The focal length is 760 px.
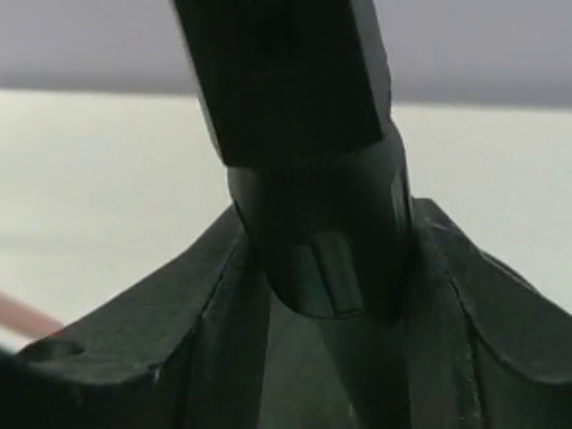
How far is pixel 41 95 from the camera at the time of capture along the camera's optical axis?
0.66 metres

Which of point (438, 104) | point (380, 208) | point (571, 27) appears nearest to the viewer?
point (380, 208)

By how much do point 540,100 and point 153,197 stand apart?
323 mm

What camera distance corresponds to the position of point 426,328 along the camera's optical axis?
8.5 centimetres

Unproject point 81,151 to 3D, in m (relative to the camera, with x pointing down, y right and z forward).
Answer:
(-0.051, -0.160, 0.612)

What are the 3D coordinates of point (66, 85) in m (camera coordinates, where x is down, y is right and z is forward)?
(-0.115, -0.192, 0.677)

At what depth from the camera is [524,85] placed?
0.60m

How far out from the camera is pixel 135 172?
1.942 ft

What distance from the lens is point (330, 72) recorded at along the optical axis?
76 millimetres

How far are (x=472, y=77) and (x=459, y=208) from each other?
0.13 metres

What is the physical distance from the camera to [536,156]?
0.56m

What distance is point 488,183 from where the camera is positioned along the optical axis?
1.795 feet

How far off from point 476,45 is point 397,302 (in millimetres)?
526

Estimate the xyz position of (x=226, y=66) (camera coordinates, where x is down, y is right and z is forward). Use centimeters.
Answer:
(-1.5, -0.6, 7.4)

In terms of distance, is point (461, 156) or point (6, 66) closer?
point (461, 156)

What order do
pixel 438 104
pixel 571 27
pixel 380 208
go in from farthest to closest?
pixel 438 104, pixel 571 27, pixel 380 208

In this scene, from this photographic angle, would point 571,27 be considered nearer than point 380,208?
No

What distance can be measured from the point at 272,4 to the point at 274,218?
0.03m

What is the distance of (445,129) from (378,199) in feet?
1.67

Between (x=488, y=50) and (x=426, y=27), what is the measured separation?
5.4cm

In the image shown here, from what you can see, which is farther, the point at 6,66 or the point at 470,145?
the point at 6,66

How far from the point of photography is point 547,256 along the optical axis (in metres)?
0.50

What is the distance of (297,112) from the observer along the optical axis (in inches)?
3.12
